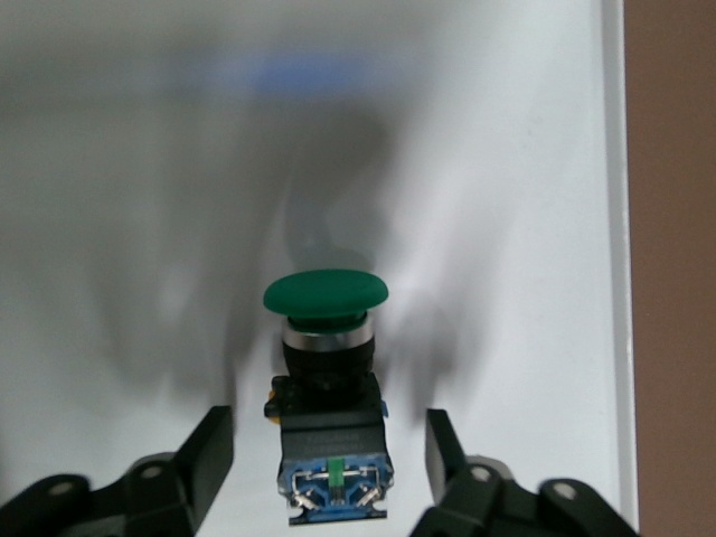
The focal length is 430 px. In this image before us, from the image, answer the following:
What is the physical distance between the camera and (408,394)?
0.540ft

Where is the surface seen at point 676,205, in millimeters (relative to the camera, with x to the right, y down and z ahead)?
(120, -25, 163)

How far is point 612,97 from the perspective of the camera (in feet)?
0.501

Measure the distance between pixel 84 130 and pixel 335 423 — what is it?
127 mm

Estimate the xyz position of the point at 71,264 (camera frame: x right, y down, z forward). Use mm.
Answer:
(-102, -2, 151)

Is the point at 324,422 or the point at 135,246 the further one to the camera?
the point at 135,246

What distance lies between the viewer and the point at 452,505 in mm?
97

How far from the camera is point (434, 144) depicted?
0.152m

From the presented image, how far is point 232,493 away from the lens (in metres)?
0.166

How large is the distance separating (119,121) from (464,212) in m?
0.123

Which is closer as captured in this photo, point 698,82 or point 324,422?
point 324,422

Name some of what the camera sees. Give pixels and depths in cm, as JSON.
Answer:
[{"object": "drawer floor", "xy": [134, 224], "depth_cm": 15.0}, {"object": "button", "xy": [328, 336], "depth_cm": 12.4}]

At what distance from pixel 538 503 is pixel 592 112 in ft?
0.424

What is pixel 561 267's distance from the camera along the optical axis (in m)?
0.161

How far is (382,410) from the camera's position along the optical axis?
0.130 m

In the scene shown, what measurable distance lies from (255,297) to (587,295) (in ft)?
0.406

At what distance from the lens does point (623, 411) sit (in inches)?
6.68

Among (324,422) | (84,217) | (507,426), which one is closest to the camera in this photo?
(324,422)
